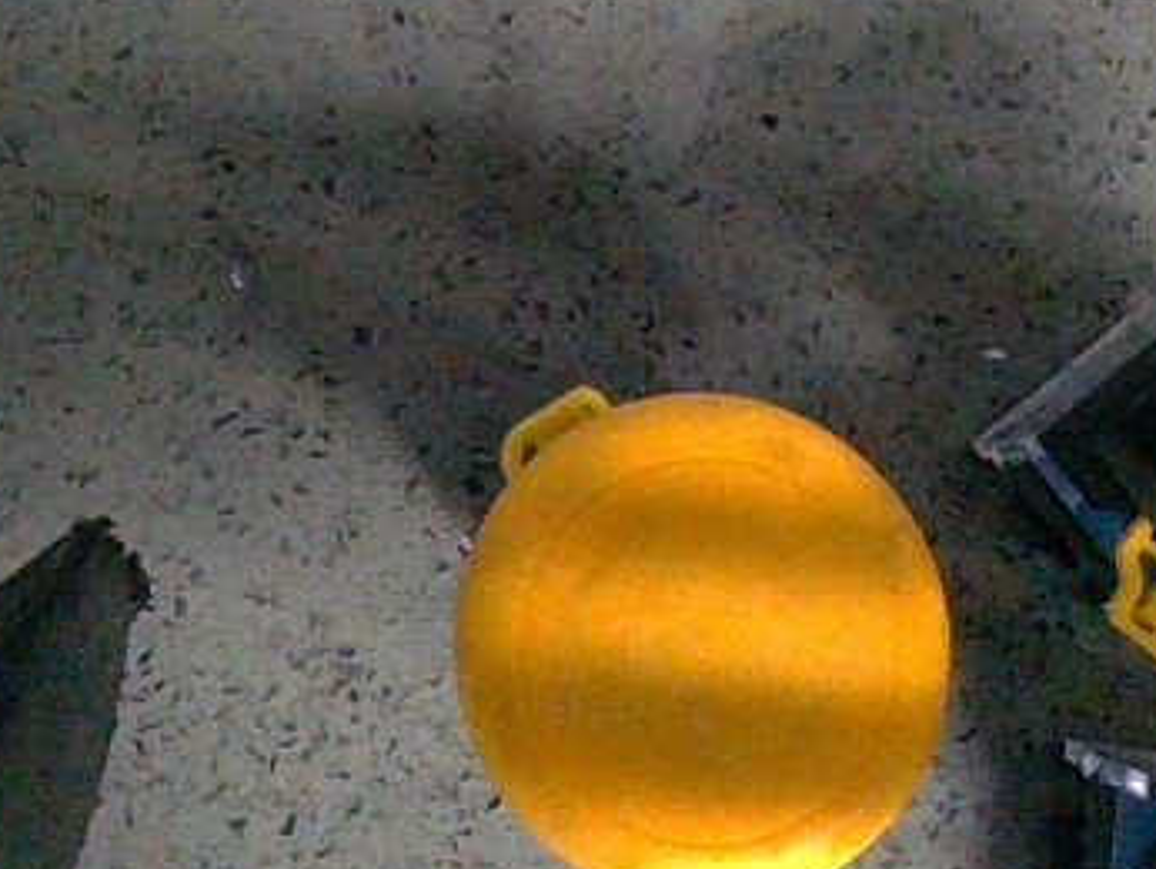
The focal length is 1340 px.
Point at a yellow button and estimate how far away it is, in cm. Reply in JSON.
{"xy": [706, 643], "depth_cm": 10.0}
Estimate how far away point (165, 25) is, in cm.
18.9
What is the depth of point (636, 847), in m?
0.098
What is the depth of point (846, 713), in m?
0.100
